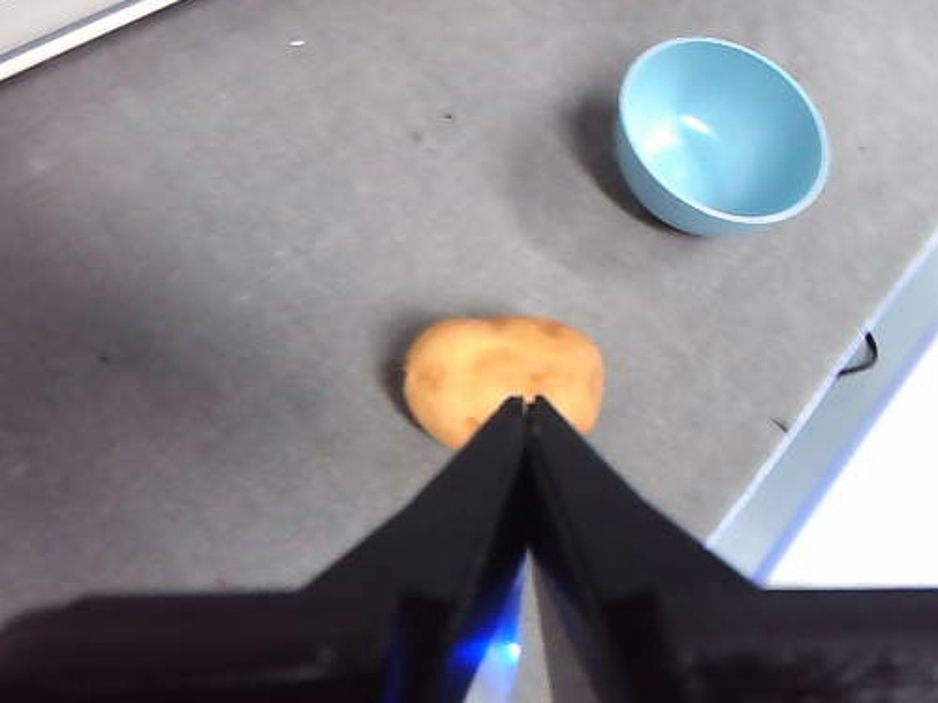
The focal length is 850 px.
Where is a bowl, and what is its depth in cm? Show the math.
Pixel: (720, 136)
Opposite edges: (613, 137), (826, 137)
Size in pixels = 826 - 613 = 213 px
Real size ≈ 12.0 cm
Depth = focal length · real size / size in pixels = 850 · 12.0 / 213 = 47.9 cm
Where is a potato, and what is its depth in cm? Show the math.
Pixel: (502, 374)
Opposite edges: (402, 386), (603, 374)
Size in pixels = √((603 - 402)² + (386 - 374)²) = 201 px
Real size ≈ 9.2 cm
Depth = focal length · real size / size in pixels = 850 · 9.2 / 201 = 38.9 cm
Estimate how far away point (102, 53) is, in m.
0.449
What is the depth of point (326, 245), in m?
0.433
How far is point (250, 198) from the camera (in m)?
0.434
